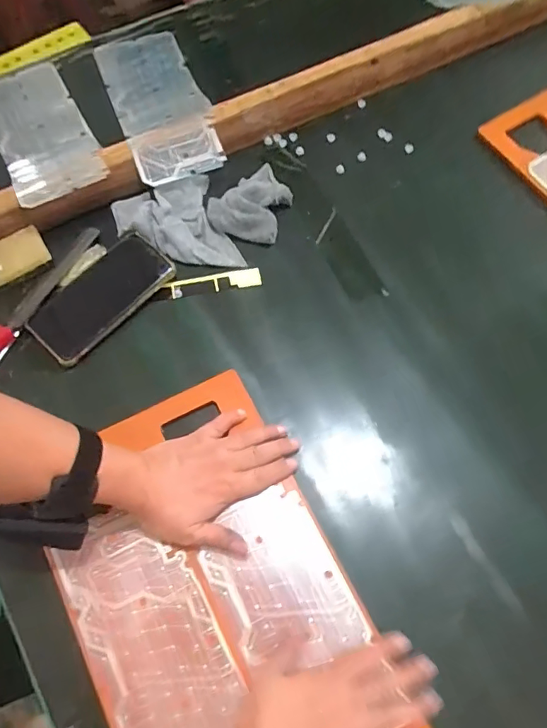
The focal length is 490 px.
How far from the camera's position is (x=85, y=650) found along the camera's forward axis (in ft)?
1.32

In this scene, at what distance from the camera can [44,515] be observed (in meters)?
0.38

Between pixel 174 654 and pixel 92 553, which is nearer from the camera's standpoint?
pixel 174 654

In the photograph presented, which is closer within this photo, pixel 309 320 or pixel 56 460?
pixel 56 460

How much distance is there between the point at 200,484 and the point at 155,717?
0.20m

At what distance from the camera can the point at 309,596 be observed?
41.8 centimetres

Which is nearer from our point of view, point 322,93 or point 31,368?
point 31,368

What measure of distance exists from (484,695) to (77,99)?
2.885 ft

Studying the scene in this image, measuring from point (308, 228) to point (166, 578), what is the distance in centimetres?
41.3

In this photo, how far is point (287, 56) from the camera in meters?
0.80

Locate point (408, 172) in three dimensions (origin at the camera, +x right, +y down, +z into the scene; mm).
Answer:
(164, -226, 626)

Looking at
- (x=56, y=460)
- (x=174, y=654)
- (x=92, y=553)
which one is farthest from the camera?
(x=92, y=553)

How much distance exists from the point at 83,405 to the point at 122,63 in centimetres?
47.9

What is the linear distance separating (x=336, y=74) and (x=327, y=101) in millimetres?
30

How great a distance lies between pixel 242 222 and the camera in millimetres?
585

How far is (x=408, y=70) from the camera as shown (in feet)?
2.24

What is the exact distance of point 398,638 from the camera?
1.293ft

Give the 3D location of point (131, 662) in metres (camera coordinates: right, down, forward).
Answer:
(-0.125, 0.262, 0.397)

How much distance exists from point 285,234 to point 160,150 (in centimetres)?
17.9

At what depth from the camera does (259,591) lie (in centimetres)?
42.0

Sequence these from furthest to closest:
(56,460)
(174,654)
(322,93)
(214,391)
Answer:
(322,93), (214,391), (174,654), (56,460)

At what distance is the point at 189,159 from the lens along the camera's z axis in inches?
23.98

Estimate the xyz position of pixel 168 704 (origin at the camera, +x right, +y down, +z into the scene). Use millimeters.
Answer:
(-90, 292, 382)
